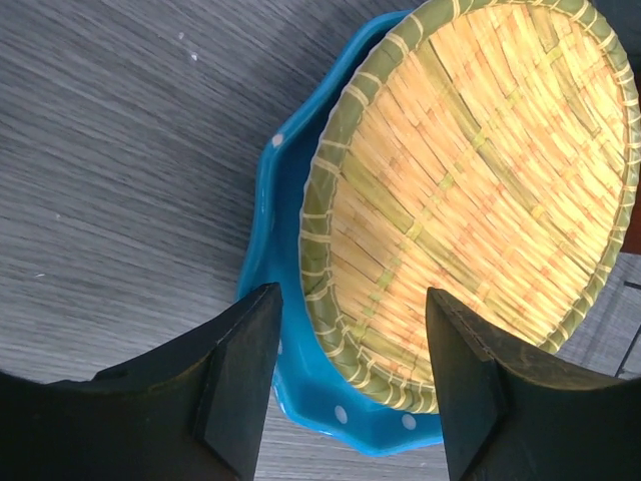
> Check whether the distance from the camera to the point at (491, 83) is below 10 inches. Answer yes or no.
yes
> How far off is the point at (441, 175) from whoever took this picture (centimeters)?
around 16.6 centimeters
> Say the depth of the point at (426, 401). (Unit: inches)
around 7.2 inches
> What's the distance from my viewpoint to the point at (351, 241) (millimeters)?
around 155 millimeters
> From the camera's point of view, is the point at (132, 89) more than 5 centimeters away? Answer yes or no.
yes
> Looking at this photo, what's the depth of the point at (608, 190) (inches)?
around 7.8 inches
